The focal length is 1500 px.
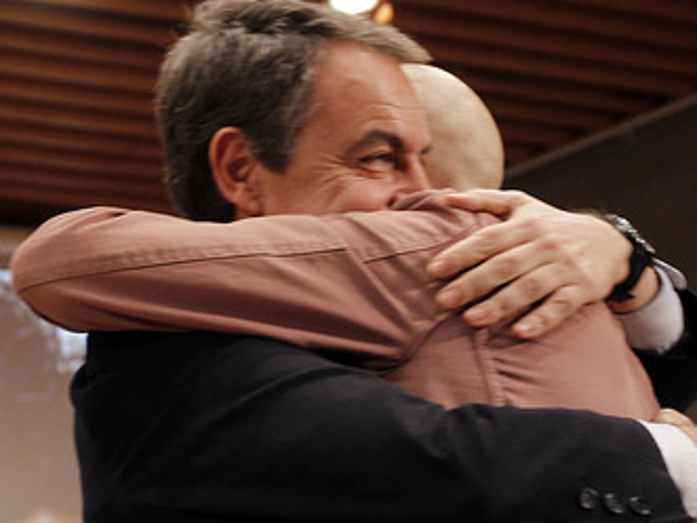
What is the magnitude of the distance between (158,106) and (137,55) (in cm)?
376

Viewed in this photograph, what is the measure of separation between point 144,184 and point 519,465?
5.29 metres

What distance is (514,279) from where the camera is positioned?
137 centimetres

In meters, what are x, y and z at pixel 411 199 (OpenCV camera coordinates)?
(0.06, -0.06, 1.49)

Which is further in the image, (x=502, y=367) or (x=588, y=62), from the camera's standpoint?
(x=588, y=62)

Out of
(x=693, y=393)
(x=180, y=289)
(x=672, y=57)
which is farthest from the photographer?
(x=672, y=57)

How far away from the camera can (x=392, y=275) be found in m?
1.35

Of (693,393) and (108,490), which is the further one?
(693,393)

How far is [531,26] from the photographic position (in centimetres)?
555

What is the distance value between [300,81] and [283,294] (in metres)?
0.41

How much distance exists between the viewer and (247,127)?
1.66 meters

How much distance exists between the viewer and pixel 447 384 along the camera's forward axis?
1327 mm

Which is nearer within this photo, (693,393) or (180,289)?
(180,289)

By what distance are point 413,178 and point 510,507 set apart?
54 cm

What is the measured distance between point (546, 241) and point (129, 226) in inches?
15.5

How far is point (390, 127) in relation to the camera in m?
1.62

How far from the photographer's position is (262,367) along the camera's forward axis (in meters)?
1.27

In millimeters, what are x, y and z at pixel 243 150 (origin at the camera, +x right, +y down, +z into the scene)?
(-117, -123, 1665)

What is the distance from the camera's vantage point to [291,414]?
1.23 m

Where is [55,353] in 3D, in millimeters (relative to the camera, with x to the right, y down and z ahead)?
(-1300, 406, 6600)

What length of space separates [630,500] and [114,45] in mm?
4426

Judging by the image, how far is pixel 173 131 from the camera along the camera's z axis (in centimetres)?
174

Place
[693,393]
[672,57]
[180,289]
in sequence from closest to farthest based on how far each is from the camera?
[180,289] < [693,393] < [672,57]
